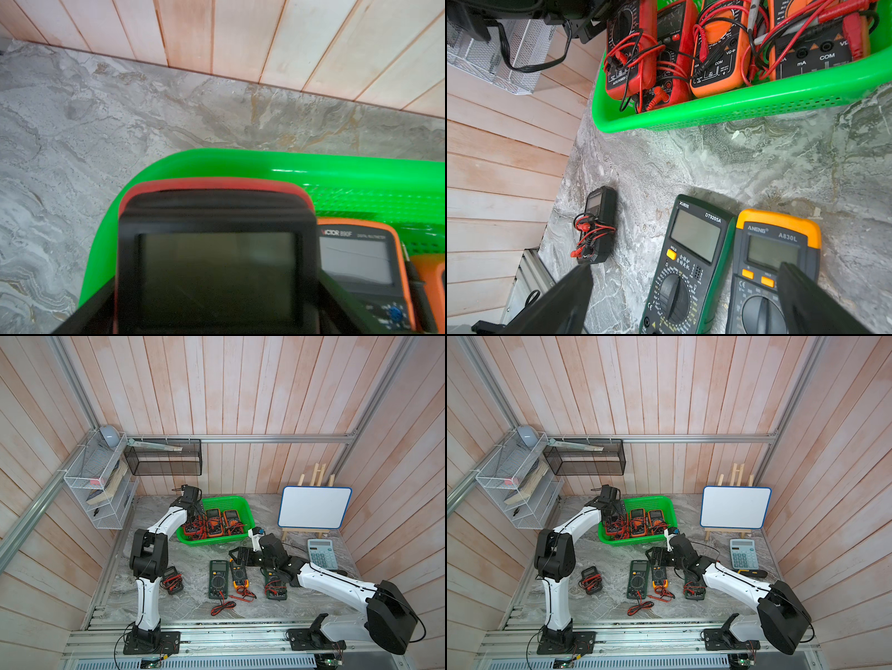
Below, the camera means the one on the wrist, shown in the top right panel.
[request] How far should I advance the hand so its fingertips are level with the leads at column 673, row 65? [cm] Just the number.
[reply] 23.7
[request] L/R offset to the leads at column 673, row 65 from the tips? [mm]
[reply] left: 20
